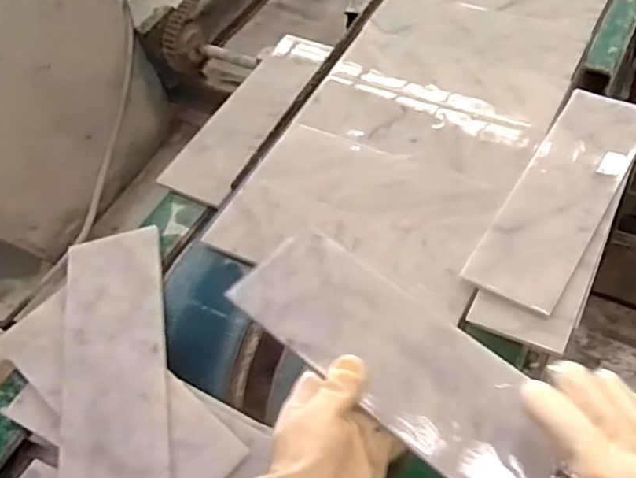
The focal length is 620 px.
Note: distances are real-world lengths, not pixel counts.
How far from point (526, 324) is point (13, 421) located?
521 mm

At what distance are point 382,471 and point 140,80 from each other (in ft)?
4.874

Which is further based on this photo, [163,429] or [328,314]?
[163,429]

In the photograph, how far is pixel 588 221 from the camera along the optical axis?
0.617 m

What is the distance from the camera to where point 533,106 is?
752mm

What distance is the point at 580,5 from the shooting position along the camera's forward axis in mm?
843

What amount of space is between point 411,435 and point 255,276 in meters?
0.202

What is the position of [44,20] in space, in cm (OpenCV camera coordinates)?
(-56.7, -46.0, 149.2)

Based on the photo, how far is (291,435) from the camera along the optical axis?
42.1cm

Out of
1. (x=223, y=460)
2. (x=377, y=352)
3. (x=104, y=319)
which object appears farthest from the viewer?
(x=104, y=319)

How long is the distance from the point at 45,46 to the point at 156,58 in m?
0.285

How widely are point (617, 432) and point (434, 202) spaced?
38.6 cm

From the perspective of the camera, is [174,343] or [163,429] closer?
[163,429]

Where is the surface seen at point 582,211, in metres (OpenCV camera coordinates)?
(0.281, -0.029, 0.626)

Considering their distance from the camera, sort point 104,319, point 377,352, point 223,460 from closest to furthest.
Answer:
1. point 377,352
2. point 223,460
3. point 104,319

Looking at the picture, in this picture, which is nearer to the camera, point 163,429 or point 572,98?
point 163,429

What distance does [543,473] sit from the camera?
1.337ft

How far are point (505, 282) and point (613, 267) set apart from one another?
28.16 inches

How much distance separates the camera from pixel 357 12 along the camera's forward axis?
3.039 ft

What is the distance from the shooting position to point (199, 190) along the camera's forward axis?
823 mm

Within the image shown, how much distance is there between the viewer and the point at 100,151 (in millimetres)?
1704

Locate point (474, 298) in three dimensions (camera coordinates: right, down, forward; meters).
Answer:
(0.160, 0.060, 0.610)

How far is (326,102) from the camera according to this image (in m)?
0.824
